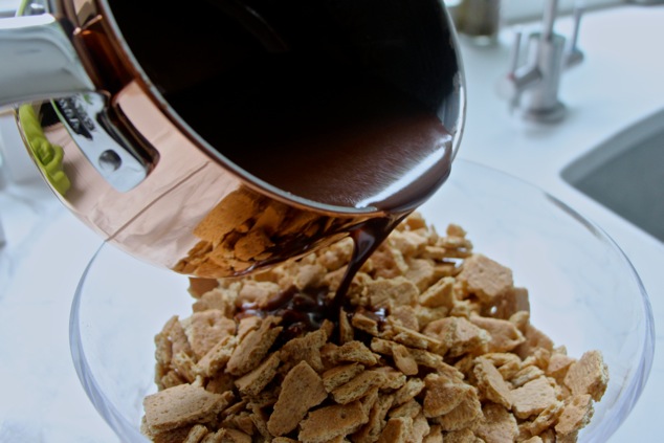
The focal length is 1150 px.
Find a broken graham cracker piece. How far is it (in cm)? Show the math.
Pixel: (181, 407)
Edge pixels: (146, 414), (225, 399)
Span in the image = sqrt((225 - 146)^2 + (414 - 399)^2) = 80 px
True span: about 3.4 cm
Distance from the camera = focal length * true span / span in the image = 1150 * 3.4 / 80 = 48.9 cm
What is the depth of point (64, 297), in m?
0.584
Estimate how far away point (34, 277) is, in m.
0.597
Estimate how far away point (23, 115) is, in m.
0.427
